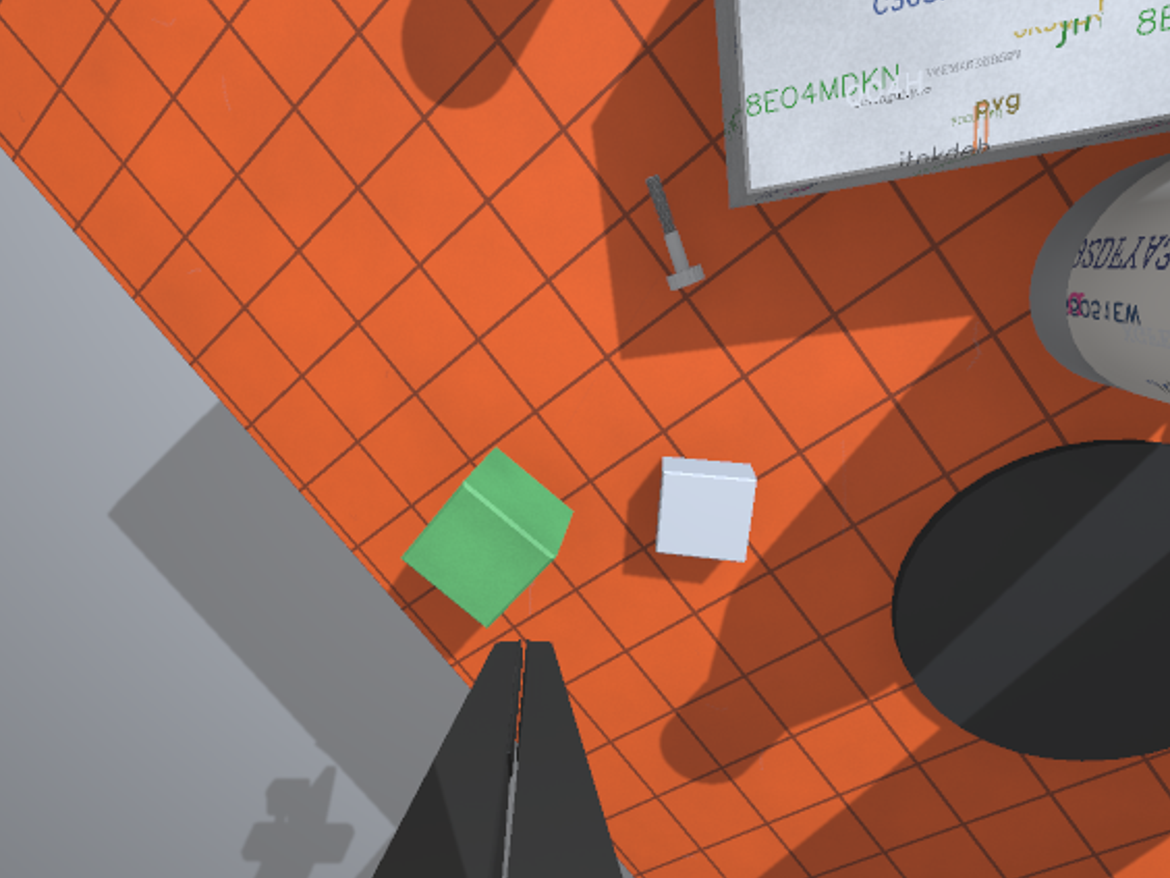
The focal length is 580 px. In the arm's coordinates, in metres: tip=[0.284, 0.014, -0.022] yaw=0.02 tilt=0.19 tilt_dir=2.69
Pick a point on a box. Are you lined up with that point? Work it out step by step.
Box: at (953, 50)
Where the gripper would land: (563, 544)
Offset right in the picture ≈ 0.082 m
Offset up in the picture ≈ 0.127 m
Picture right, in the arm's axes = (cos(yaw), sin(yaw)) = (cos(0.02), sin(0.02)) = (1.000, 0.020)
Picture up, in the arm's axes = (-sin(yaw), cos(yaw)) = (-0.020, 1.000)
Move = offset right * picture right + offset up * picture up = 0.082 * (1.000, 0.020) + 0.127 * (-0.020, 1.000) = (0.079, 0.129) m
Goal = tip + move = (0.284, 0.014) + (0.079, 0.129) = (0.363, 0.143) m
Length of the move = sqrt(0.079^2 + 0.129^2) = 0.151 m
Lined up (within 0.02 m)? 0.151 >= 0.02, so no
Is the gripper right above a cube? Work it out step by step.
Cube: at (490, 538)
Where the gripper would land: (563, 544)
Offset right in the picture ≈ -0.015 m
Offset up in the picture ≈ 0.017 m
Picture right, in the arm's axes = (cos(yaw), sin(yaw)) = (cos(0.02), sin(0.02)) = (1.000, 0.020)
Picture up, in the arm's axes = (-sin(yaw), cos(yaw)) = (-0.020, 1.000)
Move = offset right * picture right + offset up * picture up = -0.015 * (1.000, 0.020) + 0.017 * (-0.020, 1.000) = (-0.015, 0.017) m
Goal = tip + move = (0.284, 0.014) + (-0.015, 0.017) = (0.269, 0.031) m
Length of the move = sqrt((-0.015)^2 + 0.017^2) = 0.023 m
Lined up (within 0.02 m)? 0.023 >= 0.02, so no
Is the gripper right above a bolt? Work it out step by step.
Bolt: at (673, 239)
Where the gripper would land: (563, 544)
Offset right in the picture ≈ 0.032 m
Offset up in the picture ≈ 0.096 m
Picture right, in the arm's axes = (cos(yaw), sin(yaw)) = (cos(0.02), sin(0.02)) = (1.000, 0.020)
Picture up, in the arm's axes = (-sin(yaw), cos(yaw)) = (-0.020, 1.000)
Move = offset right * picture right + offset up * picture up = 0.032 * (1.000, 0.020) + 0.096 * (-0.020, 1.000) = (0.030, 0.097) m
Goal = tip + move = (0.284, 0.014) + (0.030, 0.097) = (0.314, 0.111) m
Length of the move = sqrt(0.030^2 + 0.097^2) = 0.102 m
Lined up (within 0.02 m)? 0.102 >= 0.02, so no
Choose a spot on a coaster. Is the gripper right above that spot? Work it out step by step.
Coaster: at (1071, 602)
Where the gripper would land: (563, 544)
Offset right in the picture ≈ 0.148 m
Offset up in the picture ≈ -0.005 m
Picture right, in the arm's axes = (cos(yaw), sin(yaw)) = (cos(0.02), sin(0.02)) = (1.000, 0.020)
Picture up, in the arm's axes = (-sin(yaw), cos(yaw)) = (-0.020, 1.000)
Move = offset right * picture right + offset up * picture up = 0.148 * (1.000, 0.020) + (-0.005) * (-0.020, 1.000) = (0.148, -0.002) m
Goal = tip + move = (0.284, 0.014) + (0.148, -0.002) = (0.432, 0.012) m
Length of the move = sqrt(0.148^2 + (-0.002)^2) = 0.148 m
Lined up (within 0.02 m)? 0.148 >= 0.02, so no
